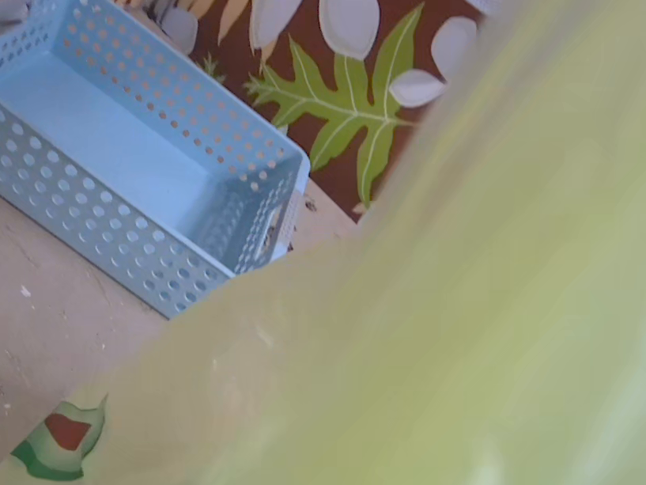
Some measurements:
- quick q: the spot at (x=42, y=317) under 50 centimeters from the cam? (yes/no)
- yes
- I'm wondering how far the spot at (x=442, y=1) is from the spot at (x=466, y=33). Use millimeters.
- That's roughly 44 millimeters.
